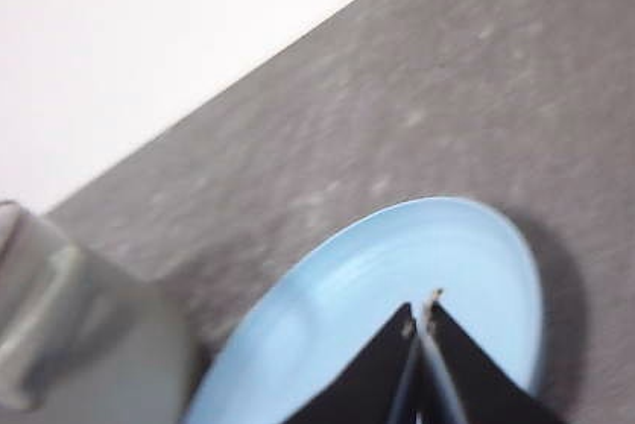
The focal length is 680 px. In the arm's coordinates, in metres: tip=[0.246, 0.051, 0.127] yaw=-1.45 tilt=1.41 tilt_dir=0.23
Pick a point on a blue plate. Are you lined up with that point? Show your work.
Blue plate: pixel (365, 297)
Where the gripper would land, going straight down: below the image
Error right in the image ~ -0.107 m
Error up in the image ~ 0.174 m
Image right, in the arm's axes = (cos(yaw), sin(yaw)) = (cos(-1.45), sin(-1.45)) = (0.121, -0.993)
Image up, in the arm's axes = (-sin(yaw), cos(yaw)) = (0.993, 0.121)
Move = error right * image right + error up * image up = -0.107 * (0.121, -0.993) + 0.174 * (0.993, 0.121) = (0.160, 0.127) m
New position = tip + move = (0.246, 0.051) + (0.160, 0.127) = (0.406, 0.178) m
Length of the move = sqrt(0.160**2 + 0.127**2) = 0.204 m
Lined up (within 0.02 m)? 0.204 >= 0.02, so no
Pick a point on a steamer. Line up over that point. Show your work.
Steamer: pixel (44, 342)
Where the gripper would land, going straight down: below the image
Error right in the image ~ -0.186 m
Error up in the image ~ 0.102 m
Image right, in the arm's axes = (cos(yaw), sin(yaw)) = (cos(-1.45), sin(-1.45)) = (0.121, -0.993)
Image up, in the arm's axes = (-sin(yaw), cos(yaw)) = (0.993, 0.121)
Move = error right * image right + error up * image up = -0.186 * (0.121, -0.993) + 0.102 * (0.993, 0.121) = (0.079, 0.197) m
New position = tip + move = (0.246, 0.051) + (0.079, 0.197) = (0.325, 0.248) m
Length of the move = sqrt(0.079**2 + 0.197**2) = 0.212 m
Lined up before moving (within 0.02 m)? 0.212 >= 0.02, so no
